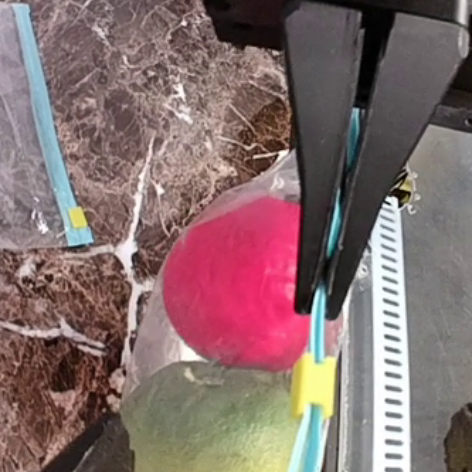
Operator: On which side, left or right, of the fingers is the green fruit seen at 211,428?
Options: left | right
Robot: left
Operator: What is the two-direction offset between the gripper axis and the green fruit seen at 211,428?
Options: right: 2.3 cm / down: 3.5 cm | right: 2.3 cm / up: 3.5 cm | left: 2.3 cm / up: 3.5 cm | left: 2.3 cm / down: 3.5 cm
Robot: left: 2.3 cm / down: 3.5 cm
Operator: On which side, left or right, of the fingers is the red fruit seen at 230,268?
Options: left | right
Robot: left
